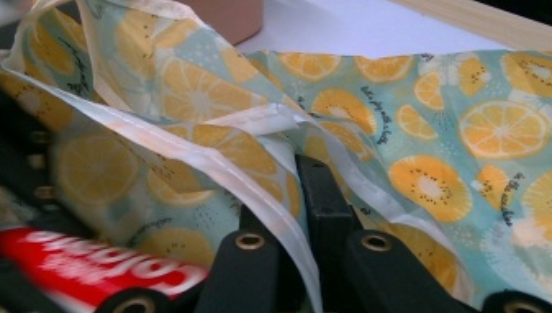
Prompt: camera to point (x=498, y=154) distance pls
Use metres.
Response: About 0.226 m

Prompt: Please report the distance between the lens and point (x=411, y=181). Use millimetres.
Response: About 217 mm

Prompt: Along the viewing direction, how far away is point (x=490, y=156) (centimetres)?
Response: About 22.6 cm

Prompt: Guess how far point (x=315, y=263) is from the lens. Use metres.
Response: About 0.078 m

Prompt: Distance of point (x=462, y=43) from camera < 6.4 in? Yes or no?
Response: No

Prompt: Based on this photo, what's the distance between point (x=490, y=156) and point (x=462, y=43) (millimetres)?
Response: About 125 mm

